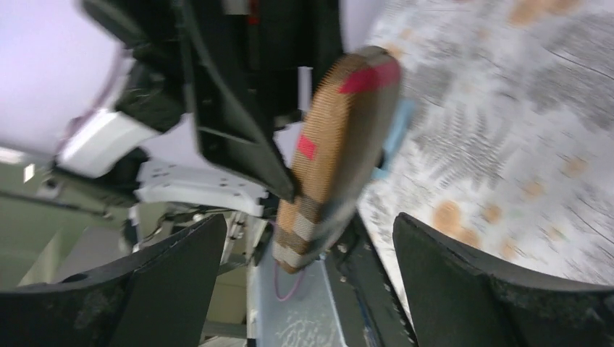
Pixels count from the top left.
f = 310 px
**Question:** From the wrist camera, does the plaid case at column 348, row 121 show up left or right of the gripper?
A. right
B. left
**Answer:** A.

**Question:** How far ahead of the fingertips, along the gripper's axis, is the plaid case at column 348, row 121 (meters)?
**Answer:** 0.021m

